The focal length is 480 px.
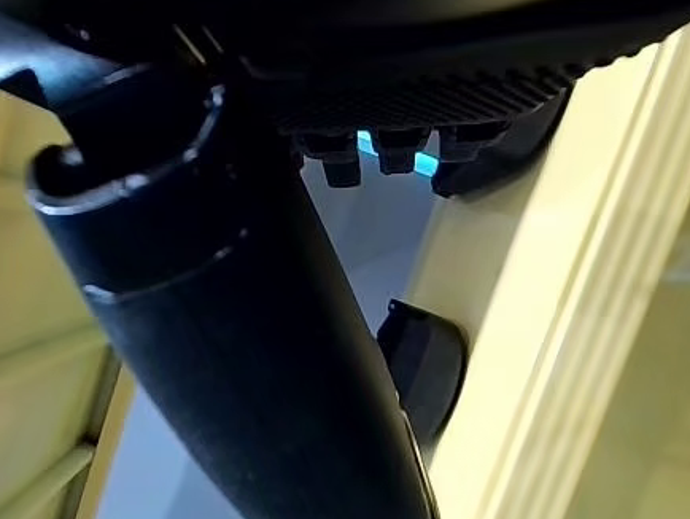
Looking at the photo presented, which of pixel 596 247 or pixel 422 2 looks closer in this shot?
pixel 422 2

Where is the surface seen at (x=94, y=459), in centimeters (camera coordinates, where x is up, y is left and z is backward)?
(-31.2, 39.2, -73.0)

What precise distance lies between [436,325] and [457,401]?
0.208 feet

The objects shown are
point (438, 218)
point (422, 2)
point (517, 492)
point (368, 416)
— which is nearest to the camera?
point (422, 2)

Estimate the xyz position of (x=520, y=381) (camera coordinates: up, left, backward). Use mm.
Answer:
(-74, -106, -284)

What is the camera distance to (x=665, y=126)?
10.97 inches

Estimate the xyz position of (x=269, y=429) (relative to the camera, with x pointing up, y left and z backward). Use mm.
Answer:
(-23, 10, -63)

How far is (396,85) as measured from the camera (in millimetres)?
61

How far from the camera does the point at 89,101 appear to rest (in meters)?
0.050

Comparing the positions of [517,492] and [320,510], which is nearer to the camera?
[320,510]

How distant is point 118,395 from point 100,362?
64 mm

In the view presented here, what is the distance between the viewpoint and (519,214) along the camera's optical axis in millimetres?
381

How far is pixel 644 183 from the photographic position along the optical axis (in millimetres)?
276

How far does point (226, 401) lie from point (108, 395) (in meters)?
0.773

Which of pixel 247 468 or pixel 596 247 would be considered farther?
pixel 596 247

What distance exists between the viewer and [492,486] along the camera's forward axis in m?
0.274

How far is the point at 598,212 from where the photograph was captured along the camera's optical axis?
0.280 meters

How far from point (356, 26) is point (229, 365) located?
4.0 centimetres

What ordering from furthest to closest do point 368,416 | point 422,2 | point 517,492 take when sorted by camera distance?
point 517,492, point 368,416, point 422,2

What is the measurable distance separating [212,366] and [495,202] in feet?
1.385

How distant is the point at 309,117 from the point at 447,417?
0.345m

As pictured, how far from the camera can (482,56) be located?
0.056m

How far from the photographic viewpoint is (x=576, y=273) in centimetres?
28.0
